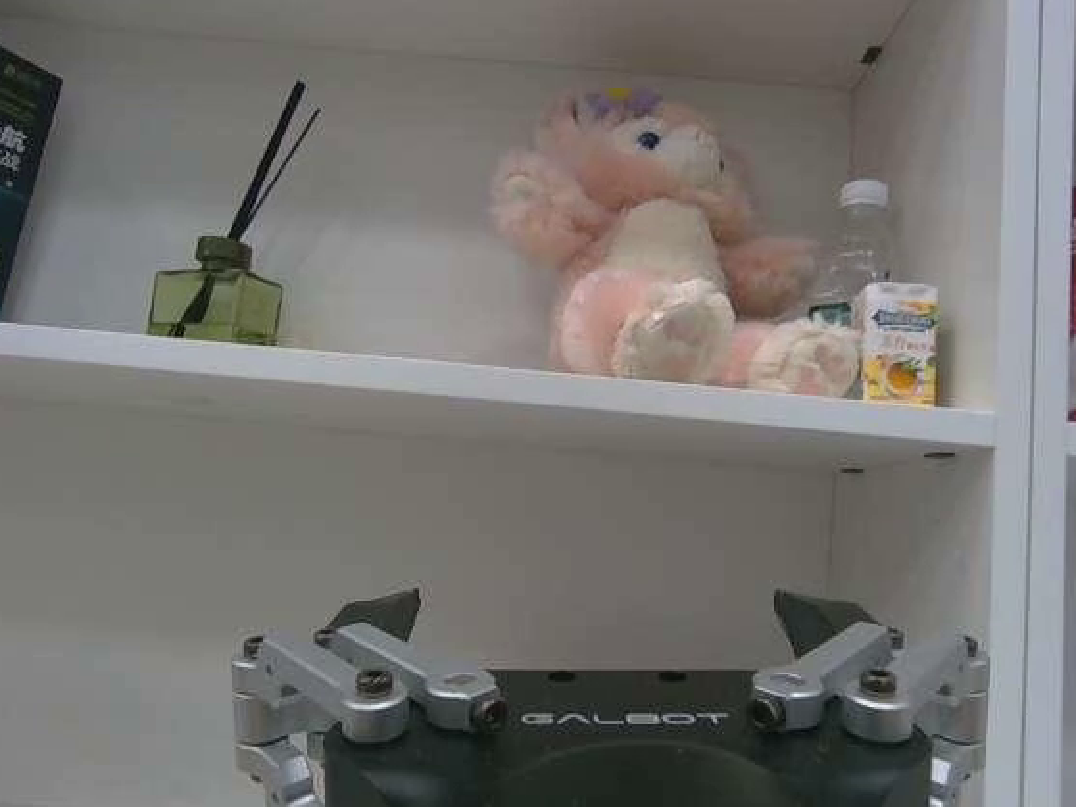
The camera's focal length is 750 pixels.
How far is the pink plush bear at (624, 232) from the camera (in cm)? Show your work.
Actual span ≈ 21.7 cm
Edges: (496, 221), (809, 250)
Span in pixels = √((809 - 496)² + (250 - 221)²) = 314 px
Distance from the camera = focal length × actual span / span in pixels = 750 × 21.7 / 314 = 51.8 cm
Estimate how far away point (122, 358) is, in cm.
38.6
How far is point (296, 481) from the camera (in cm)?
60.8
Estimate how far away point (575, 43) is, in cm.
61.3
